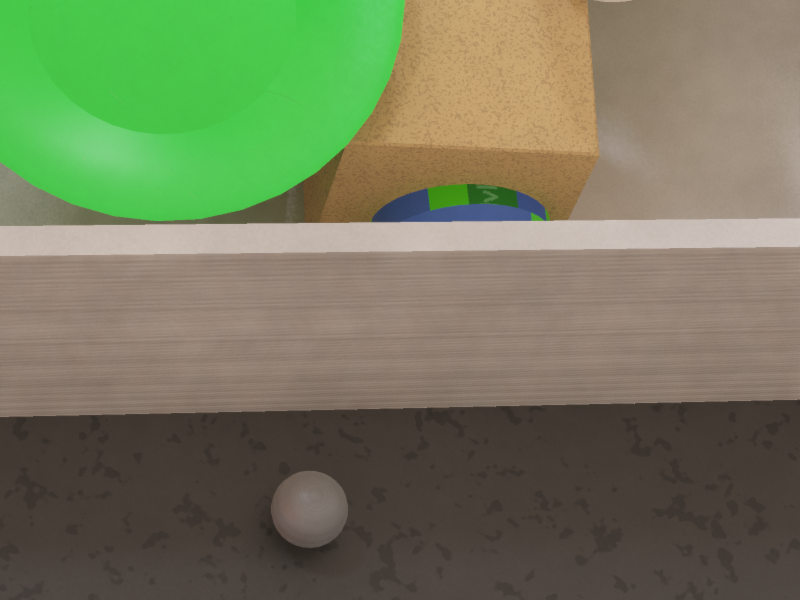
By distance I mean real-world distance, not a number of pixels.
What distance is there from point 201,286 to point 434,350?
3.82 inches

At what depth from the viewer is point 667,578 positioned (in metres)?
1.108

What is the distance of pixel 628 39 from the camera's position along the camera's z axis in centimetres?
119.4

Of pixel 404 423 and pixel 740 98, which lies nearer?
pixel 404 423

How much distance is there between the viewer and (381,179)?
3.545 ft

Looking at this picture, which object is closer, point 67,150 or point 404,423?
point 67,150

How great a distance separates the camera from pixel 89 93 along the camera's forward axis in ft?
3.474

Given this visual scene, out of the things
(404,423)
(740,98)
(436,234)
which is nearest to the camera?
(436,234)

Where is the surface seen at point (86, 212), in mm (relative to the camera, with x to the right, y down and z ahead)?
(-107, -30, 1124)

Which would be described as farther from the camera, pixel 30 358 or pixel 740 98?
pixel 740 98

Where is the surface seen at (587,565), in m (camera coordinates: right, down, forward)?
(0.063, 0.089, 1.105)

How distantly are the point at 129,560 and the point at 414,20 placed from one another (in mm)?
199

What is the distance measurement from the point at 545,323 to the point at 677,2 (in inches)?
7.43

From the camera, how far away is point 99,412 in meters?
1.095

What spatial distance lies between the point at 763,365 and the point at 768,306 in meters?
0.048

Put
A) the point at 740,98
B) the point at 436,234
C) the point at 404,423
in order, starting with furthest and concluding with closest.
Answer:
the point at 740,98, the point at 404,423, the point at 436,234

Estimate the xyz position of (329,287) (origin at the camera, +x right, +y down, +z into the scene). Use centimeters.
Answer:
(-2.2, -0.4, 102.5)

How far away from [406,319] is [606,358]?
81 mm

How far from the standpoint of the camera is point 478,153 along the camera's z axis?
42.01 inches

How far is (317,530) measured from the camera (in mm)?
1071

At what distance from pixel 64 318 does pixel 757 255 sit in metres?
0.217

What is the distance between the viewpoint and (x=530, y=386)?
3.647 ft

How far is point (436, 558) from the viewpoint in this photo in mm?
1096
